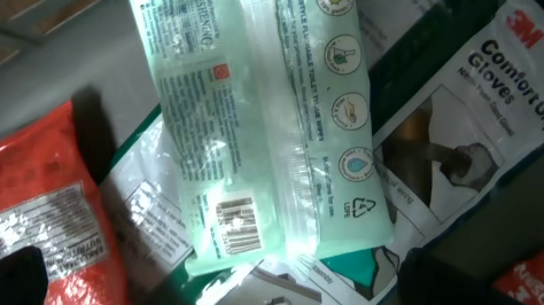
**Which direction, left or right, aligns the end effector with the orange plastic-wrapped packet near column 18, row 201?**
Going by the photo, left.

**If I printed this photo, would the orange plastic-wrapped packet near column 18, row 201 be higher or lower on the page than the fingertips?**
In the photo, the orange plastic-wrapped packet near column 18, row 201 appears higher than the fingertips.

